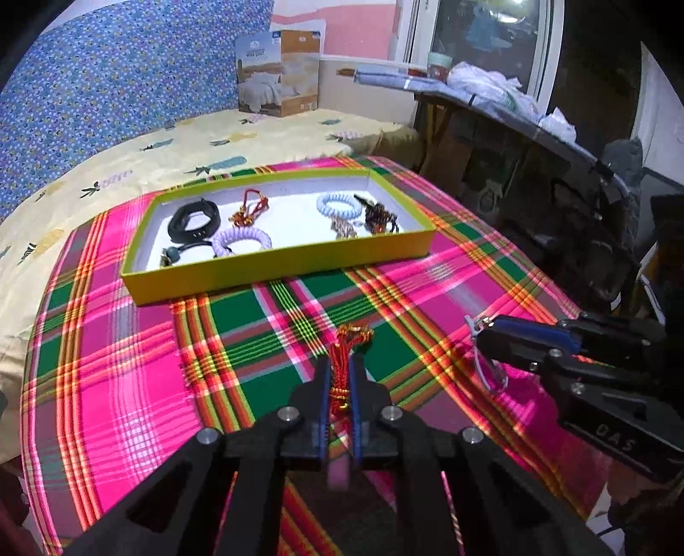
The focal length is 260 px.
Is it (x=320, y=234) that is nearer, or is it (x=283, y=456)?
(x=283, y=456)

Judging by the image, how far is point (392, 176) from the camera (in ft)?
1.283

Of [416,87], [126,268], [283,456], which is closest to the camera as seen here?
[283,456]

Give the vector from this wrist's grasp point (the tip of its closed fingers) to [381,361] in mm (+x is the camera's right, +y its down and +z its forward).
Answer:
(29, 10, 37)

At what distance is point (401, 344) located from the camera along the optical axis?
17.9 cm

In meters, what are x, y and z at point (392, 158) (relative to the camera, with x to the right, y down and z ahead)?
(0.215, -0.542, 0.937)

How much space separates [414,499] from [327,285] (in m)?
0.174

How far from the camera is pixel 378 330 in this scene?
0.607 feet

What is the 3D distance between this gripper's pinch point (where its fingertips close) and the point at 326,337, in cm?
4.7

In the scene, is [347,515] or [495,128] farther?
[495,128]

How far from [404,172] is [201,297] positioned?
0.384 metres

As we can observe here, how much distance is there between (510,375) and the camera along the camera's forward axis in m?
0.163

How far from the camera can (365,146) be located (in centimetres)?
80.1

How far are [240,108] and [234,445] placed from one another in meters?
1.731

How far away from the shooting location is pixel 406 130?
100.8cm

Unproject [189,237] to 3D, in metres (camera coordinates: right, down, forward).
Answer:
(-0.145, -0.055, 0.222)

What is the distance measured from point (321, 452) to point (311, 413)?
0.016 metres

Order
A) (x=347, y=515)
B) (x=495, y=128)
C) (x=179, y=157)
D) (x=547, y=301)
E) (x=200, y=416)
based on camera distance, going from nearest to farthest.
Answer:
(x=347, y=515), (x=200, y=416), (x=547, y=301), (x=179, y=157), (x=495, y=128)

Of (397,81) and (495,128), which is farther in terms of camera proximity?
(495,128)

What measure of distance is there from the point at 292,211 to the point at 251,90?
4.552ft

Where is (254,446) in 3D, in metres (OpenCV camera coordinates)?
(-0.024, 0.044, 0.063)

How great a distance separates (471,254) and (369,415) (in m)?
0.249

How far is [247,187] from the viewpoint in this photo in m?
0.282

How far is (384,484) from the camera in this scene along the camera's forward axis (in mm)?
113

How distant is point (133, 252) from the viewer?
0.576 feet

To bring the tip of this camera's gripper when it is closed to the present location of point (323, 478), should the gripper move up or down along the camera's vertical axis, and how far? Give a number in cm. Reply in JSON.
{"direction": "down", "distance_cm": 6.2}

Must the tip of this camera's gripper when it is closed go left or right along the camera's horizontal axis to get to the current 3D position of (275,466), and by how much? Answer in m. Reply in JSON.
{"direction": "left", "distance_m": 0.017}
